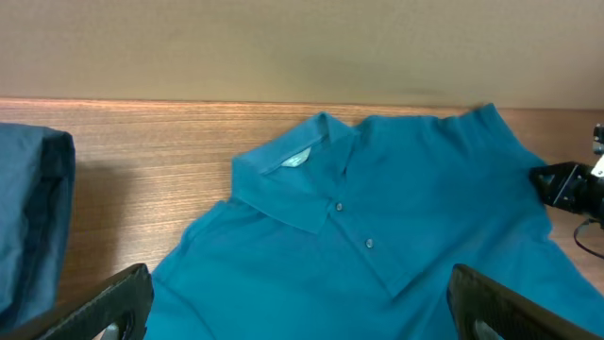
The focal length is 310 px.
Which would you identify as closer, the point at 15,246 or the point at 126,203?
the point at 15,246

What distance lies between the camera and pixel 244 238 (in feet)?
1.198

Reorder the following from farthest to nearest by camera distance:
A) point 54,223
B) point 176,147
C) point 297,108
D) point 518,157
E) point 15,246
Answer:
point 518,157
point 297,108
point 176,147
point 54,223
point 15,246

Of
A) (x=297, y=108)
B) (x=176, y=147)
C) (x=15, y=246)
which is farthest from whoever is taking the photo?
(x=297, y=108)

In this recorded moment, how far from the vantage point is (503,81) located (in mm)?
487

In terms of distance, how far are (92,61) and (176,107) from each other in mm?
108

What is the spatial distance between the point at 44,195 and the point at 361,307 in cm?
34.1

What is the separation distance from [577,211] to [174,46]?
55.7 centimetres

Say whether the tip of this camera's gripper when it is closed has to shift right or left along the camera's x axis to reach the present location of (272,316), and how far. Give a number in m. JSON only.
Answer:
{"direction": "left", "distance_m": 0.032}

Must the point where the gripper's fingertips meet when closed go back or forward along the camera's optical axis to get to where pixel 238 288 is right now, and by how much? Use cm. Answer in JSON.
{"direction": "forward", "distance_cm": 24.5}

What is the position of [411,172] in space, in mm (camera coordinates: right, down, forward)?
(163, 3, 458)

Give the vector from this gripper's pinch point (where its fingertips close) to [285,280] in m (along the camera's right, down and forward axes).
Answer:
(-0.018, 0.093, 0.259)

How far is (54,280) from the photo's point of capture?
25.7 cm

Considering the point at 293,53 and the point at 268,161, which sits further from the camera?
the point at 268,161

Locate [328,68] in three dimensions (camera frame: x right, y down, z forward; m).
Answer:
(0.036, -0.136, 0.407)

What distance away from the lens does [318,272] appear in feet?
1.201

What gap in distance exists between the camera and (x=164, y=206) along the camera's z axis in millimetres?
367

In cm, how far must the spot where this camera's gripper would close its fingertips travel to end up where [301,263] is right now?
28.2

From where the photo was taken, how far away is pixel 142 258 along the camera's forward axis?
33.8 centimetres

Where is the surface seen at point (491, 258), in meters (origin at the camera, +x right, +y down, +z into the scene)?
(0.263, 0.122, 0.422)

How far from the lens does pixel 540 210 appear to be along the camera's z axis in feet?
1.552

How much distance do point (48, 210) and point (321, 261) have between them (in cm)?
28.0

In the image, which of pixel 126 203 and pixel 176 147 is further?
pixel 176 147

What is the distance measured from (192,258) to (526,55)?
0.524 m

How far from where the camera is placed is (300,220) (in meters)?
0.387

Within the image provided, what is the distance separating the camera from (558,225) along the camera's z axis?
0.472 meters

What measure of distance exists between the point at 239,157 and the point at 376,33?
229 millimetres
